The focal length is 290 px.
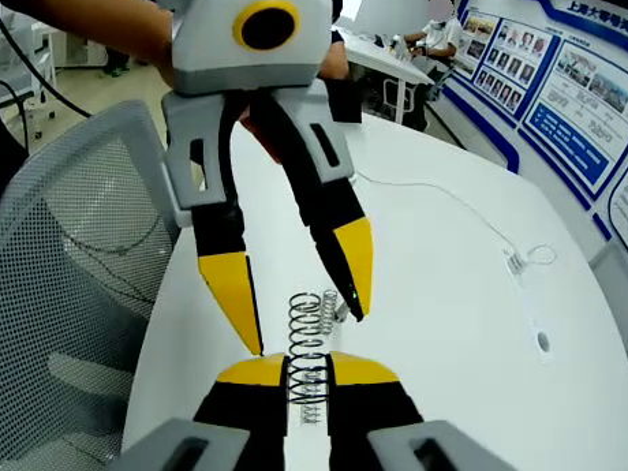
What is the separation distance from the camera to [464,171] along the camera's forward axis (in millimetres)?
725

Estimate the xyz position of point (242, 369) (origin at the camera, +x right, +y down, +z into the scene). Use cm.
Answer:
(-2.4, 4.6, 8.9)

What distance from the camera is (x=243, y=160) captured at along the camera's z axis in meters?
0.462

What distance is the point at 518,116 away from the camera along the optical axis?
2.191m

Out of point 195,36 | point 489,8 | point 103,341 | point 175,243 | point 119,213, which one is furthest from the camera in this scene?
point 489,8

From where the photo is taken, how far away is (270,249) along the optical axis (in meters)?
0.354

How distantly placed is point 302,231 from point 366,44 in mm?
2812

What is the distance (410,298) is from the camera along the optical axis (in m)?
0.362

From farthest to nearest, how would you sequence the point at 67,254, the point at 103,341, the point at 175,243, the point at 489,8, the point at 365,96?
the point at 489,8 → the point at 365,96 → the point at 175,243 → the point at 103,341 → the point at 67,254

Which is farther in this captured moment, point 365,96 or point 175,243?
point 365,96

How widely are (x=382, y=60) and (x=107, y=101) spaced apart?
7.690 feet

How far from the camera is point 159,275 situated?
1.040 ft

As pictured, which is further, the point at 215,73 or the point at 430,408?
the point at 430,408

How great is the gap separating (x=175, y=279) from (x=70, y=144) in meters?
0.180

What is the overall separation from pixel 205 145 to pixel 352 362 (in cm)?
11.4

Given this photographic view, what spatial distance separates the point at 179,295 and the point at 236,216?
0.637 feet

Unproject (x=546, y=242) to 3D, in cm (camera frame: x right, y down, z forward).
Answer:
(66.9, 3.1, 62.9)

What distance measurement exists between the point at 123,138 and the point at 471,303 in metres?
0.510

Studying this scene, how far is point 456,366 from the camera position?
0.999 ft

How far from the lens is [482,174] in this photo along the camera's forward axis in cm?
76.9

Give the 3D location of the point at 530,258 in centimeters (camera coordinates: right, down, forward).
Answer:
(50.6, 6.2, 53.4)

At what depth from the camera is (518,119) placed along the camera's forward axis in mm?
2188

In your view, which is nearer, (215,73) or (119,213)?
(215,73)
